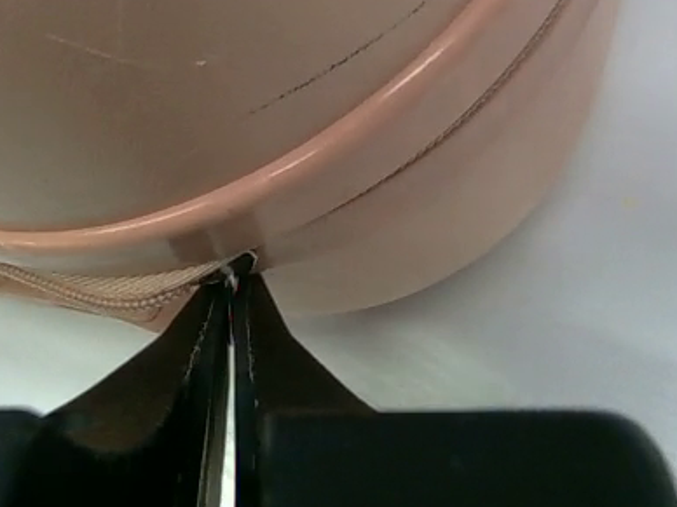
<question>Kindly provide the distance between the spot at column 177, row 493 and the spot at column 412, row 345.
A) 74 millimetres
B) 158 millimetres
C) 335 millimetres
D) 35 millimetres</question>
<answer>B) 158 millimetres</answer>
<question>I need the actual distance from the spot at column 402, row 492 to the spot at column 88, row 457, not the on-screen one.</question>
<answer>20 millimetres</answer>
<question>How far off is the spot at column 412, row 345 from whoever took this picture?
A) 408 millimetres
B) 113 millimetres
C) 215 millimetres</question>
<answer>C) 215 millimetres</answer>
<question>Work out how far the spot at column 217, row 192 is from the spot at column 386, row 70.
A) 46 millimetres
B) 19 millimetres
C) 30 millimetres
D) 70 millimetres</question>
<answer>C) 30 millimetres</answer>
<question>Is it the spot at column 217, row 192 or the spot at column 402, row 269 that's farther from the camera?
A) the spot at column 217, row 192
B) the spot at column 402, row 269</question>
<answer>B) the spot at column 402, row 269</answer>
